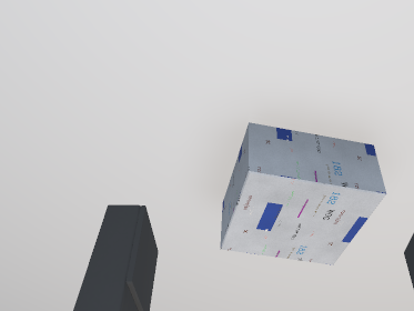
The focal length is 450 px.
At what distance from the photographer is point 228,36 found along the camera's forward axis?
0.239 m

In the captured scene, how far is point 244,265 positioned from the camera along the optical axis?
0.408m

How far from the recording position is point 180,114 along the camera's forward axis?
28.2 cm

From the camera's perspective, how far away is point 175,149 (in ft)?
0.999

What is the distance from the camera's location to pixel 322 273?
0.412m

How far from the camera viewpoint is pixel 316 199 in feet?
0.872
